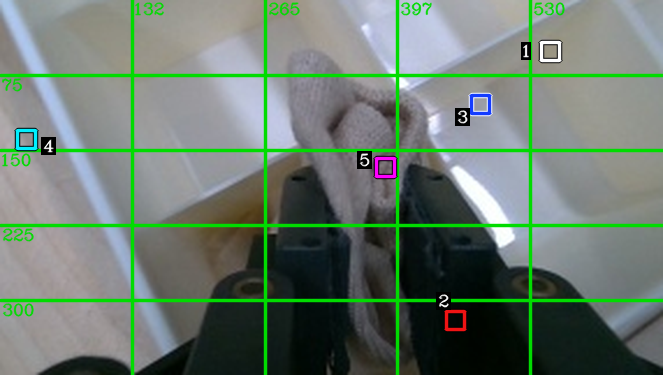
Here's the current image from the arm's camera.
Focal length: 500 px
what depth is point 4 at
16.1 cm

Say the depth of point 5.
9.7 cm

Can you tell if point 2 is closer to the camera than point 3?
yes

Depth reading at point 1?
15.9 cm

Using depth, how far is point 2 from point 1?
11.4 cm

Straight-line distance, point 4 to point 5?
12.8 cm

